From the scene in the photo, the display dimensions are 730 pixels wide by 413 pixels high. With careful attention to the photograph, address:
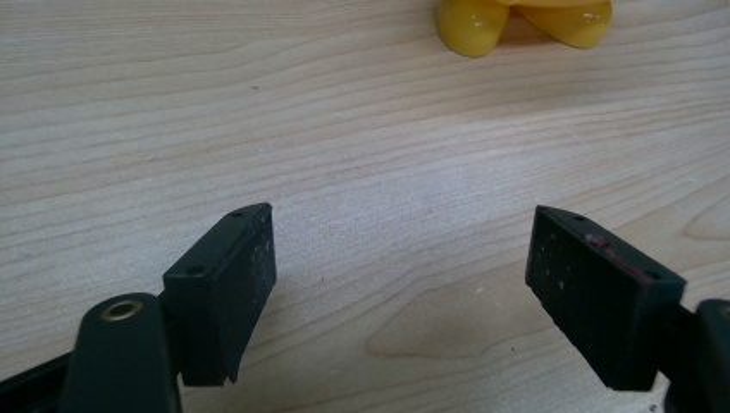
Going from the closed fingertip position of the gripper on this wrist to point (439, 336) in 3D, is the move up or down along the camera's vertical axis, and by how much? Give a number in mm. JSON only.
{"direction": "down", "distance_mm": 31}

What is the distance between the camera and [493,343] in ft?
0.367

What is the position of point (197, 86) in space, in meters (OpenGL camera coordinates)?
(-0.064, 0.046, -0.142)

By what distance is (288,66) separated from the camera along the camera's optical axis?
15.3cm

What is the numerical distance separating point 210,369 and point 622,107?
19.3 cm

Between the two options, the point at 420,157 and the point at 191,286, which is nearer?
the point at 191,286

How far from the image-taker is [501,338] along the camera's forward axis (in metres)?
0.113

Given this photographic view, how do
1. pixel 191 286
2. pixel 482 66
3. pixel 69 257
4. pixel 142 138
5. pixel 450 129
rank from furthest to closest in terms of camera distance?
pixel 482 66 → pixel 450 129 → pixel 142 138 → pixel 69 257 → pixel 191 286

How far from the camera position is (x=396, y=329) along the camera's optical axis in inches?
4.34

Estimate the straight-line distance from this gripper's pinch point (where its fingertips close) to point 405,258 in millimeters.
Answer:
12

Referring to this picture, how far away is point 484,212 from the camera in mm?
133

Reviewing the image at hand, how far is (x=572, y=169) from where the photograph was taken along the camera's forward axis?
14.8cm

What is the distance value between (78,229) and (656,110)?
0.235 meters

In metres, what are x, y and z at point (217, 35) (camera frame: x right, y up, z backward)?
(-0.062, 0.072, -0.156)

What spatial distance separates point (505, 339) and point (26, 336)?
0.432 ft

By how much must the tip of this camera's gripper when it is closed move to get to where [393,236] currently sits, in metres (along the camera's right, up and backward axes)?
(0.000, -0.002, -0.011)

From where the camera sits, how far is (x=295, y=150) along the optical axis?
135 millimetres

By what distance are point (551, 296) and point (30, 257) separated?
0.142 m

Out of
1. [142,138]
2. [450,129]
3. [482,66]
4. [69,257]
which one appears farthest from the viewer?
[482,66]

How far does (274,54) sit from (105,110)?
2.61 inches

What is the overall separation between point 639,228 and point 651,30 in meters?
0.134

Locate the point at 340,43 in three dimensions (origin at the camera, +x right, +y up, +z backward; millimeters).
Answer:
(-11, 72, -164)

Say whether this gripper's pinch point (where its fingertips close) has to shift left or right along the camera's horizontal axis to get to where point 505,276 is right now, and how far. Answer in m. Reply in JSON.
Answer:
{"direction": "right", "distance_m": 0.036}

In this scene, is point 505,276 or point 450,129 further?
point 450,129

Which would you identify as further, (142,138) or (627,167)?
(627,167)

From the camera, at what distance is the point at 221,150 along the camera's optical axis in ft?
0.428

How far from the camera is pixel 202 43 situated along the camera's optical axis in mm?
153
